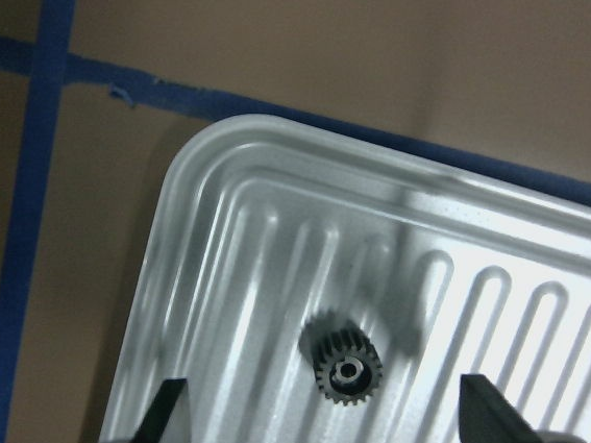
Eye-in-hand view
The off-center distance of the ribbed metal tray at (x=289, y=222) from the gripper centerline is 0.011 m left.
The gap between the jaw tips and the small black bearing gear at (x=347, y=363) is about 0.017 m.
